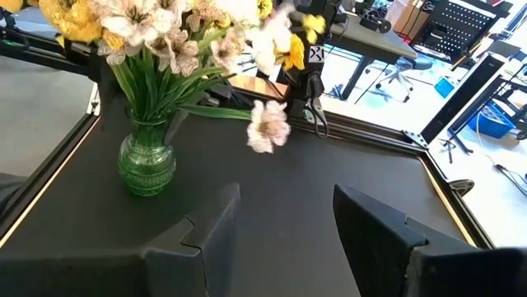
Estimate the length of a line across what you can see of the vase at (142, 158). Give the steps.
Physical size: about 6.6 cm
Edge pixels: (118, 158), (174, 158)
Apparent size = 174 - 118 = 56 px
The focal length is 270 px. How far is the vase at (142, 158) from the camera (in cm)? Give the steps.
Distance from the camera = focal length * physical size / apparent size = 270 * 6.6 / 56 = 31.8 cm
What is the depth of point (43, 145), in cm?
132.8
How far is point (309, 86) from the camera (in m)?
0.544
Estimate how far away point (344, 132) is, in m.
0.650
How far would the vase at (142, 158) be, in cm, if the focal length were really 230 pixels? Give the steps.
Distance from the camera = focal length * physical size / apparent size = 230 * 6.6 / 56 = 27.1 cm
